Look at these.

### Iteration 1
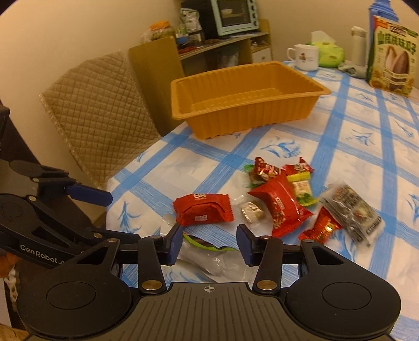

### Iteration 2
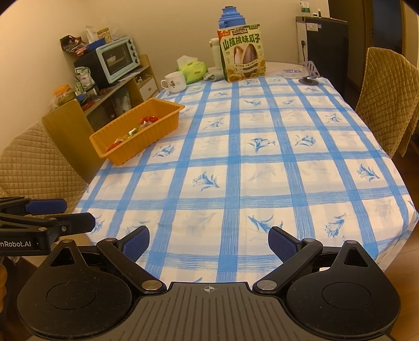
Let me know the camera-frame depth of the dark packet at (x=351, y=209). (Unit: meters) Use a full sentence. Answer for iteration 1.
The distance between the camera and the dark packet at (x=351, y=209) comes out to 0.169 m.
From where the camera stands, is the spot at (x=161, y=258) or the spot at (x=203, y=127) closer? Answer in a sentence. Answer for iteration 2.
Between the spot at (x=161, y=258) and the spot at (x=203, y=127), the lens is nearest to the spot at (x=161, y=258).
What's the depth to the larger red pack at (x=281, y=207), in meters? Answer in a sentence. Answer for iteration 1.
In camera coordinates, the larger red pack at (x=281, y=207) has a depth of 0.185 m.
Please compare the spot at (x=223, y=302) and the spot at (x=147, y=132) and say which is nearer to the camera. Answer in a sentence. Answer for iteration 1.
Checking the spot at (x=223, y=302) against the spot at (x=147, y=132), the one with less depth is the spot at (x=223, y=302).
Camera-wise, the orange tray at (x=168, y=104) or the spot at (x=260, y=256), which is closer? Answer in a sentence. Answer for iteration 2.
Depth-wise, of the orange tray at (x=168, y=104) and the spot at (x=260, y=256), the nearer is the spot at (x=260, y=256).
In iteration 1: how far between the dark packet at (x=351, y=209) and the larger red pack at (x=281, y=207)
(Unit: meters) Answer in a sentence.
The dark packet at (x=351, y=209) and the larger red pack at (x=281, y=207) are 0.082 m apart.
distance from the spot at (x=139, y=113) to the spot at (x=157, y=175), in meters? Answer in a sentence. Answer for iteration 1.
A straight line from the spot at (x=139, y=113) to the spot at (x=157, y=175) would be 0.727 m long.
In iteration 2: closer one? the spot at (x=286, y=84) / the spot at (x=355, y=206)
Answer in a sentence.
Between the spot at (x=286, y=84) and the spot at (x=355, y=206), the one that comes first in depth is the spot at (x=355, y=206).
